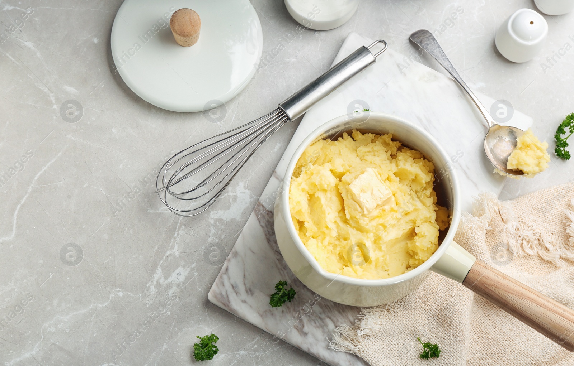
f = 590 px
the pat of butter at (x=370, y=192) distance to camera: 52.9 centimetres.
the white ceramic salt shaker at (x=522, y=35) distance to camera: 65.9 centimetres.
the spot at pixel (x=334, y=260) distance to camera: 53.6 centimetres.
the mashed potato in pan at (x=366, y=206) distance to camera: 52.5 centimetres.
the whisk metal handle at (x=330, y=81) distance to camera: 64.0 centimetres.
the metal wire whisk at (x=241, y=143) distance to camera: 66.5 centimetres.
